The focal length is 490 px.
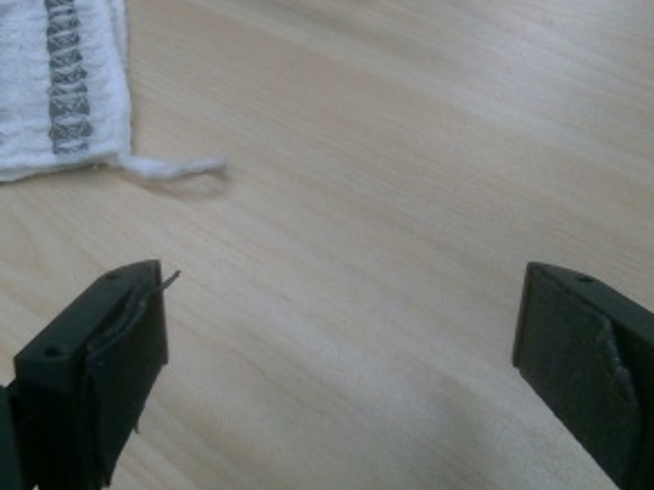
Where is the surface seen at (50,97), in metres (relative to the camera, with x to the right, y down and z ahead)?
(-0.106, -0.056, 0.179)

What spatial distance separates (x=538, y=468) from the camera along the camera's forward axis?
0.381 ft

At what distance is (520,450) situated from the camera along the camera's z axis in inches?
4.65

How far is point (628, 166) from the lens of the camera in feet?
0.53

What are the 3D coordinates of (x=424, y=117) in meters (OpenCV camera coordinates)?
(0.034, -0.045, 0.174)

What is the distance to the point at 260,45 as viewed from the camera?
0.641 ft

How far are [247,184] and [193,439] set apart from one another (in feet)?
0.26

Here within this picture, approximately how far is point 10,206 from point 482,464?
0.528 ft

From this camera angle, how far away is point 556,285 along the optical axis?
3.37 inches

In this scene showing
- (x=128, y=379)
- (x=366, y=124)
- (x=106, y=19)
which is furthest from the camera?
(x=106, y=19)

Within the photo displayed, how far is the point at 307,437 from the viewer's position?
11.9cm

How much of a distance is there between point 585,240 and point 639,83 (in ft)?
0.25

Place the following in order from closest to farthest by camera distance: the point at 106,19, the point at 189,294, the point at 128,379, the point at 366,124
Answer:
the point at 128,379 < the point at 189,294 < the point at 366,124 < the point at 106,19

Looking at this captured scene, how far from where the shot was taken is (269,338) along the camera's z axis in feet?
0.43

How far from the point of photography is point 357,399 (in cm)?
12.4

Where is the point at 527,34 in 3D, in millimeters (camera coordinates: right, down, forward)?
(78, -82, 197)

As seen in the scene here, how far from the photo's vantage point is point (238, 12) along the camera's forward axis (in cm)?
20.7

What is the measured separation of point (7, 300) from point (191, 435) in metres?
0.07

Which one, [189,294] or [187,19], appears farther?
[187,19]

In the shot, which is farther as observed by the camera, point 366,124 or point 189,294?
point 366,124

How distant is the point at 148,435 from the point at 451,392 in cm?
7.7

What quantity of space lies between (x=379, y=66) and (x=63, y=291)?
137 millimetres

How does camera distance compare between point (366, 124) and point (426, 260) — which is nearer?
point (426, 260)
